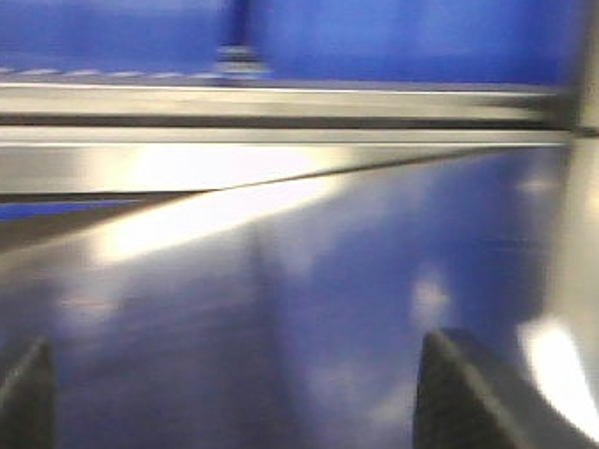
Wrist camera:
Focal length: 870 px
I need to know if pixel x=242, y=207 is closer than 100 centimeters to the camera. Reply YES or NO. YES
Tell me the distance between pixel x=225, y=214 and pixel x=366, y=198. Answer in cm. Just about 11.0 centimeters.
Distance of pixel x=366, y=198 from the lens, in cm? It's 66.6 centimeters away.
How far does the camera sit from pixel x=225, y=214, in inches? It's 25.1 inches away.
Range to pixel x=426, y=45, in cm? Roughly 79.2 centimeters from the viewpoint.
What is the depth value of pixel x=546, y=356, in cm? 52.0 centimeters or so.
